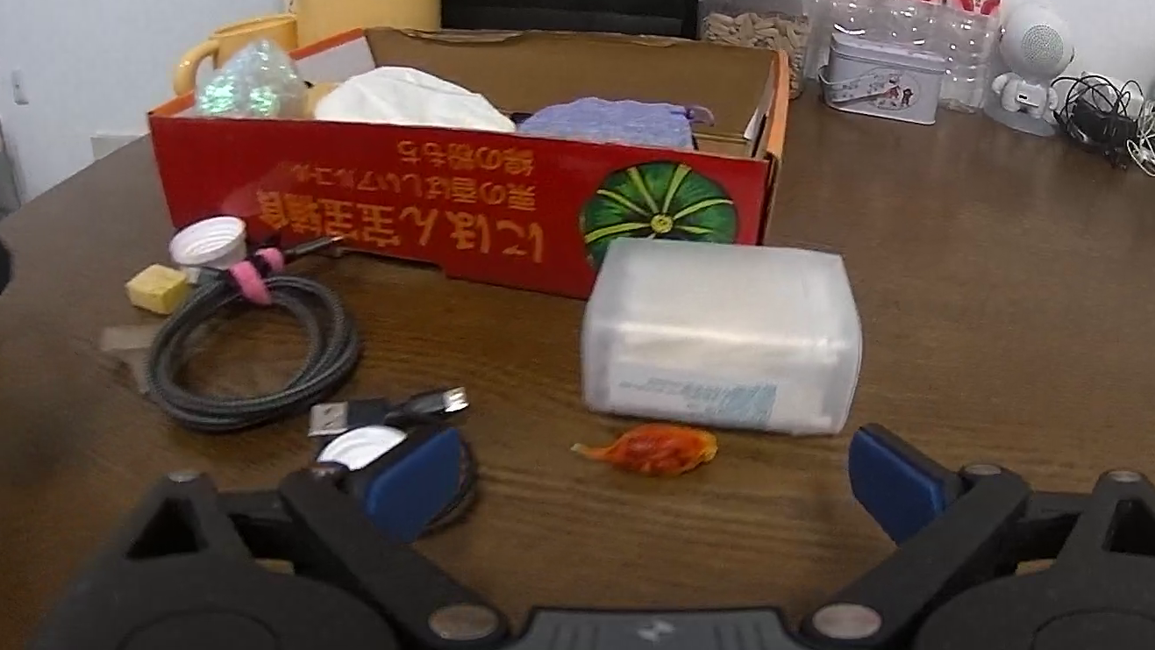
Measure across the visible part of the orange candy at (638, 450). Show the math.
Real size: about 4.4 cm
Edges: (572, 450), (717, 450)
Size in the image = 717 - 572 = 145 px
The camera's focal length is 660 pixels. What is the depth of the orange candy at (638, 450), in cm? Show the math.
Distance = focal length * real size / size in the image = 660 * 4.4 / 145 = 20.0 cm
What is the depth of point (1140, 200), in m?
0.45
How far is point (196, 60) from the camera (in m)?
0.46
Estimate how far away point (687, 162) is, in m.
0.23
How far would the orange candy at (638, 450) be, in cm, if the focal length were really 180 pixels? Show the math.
Distance = focal length * real size / size in the image = 180 * 4.4 / 145 = 5.5 cm
